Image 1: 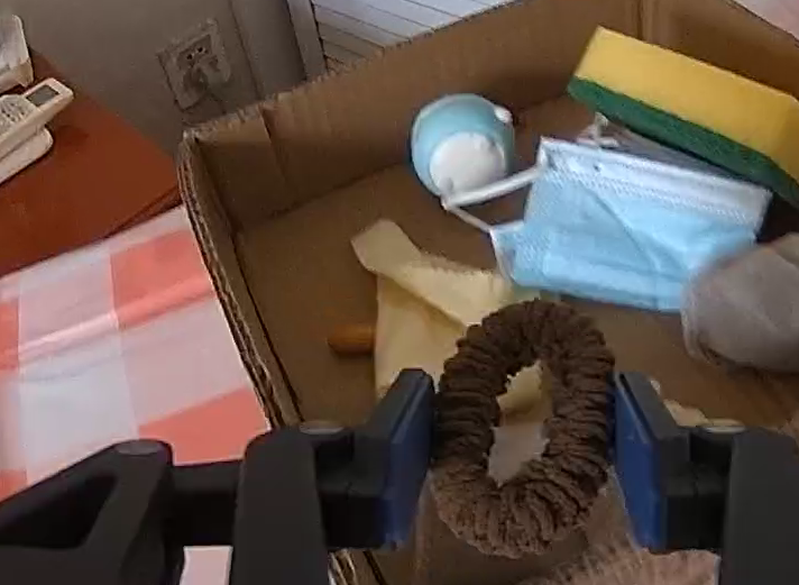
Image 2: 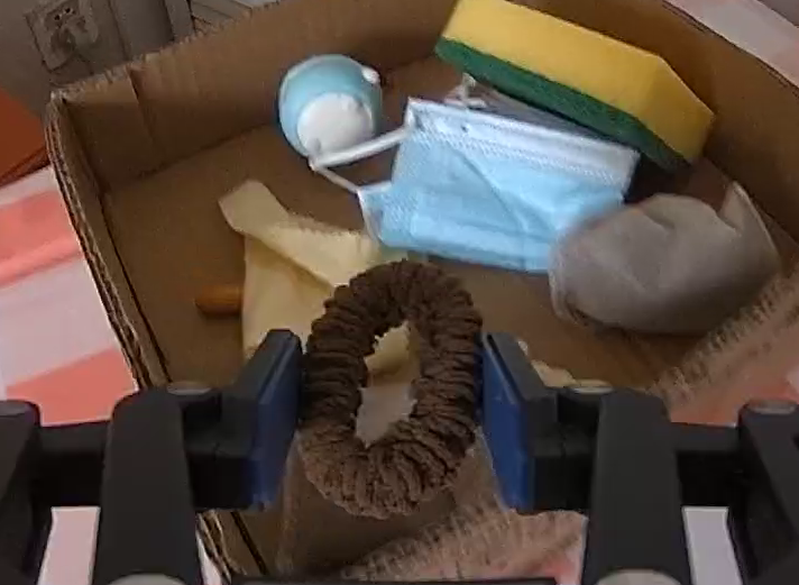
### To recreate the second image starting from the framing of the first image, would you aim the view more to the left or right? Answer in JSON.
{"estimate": "right"}

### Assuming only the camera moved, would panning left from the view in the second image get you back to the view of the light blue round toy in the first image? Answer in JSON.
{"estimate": "yes"}

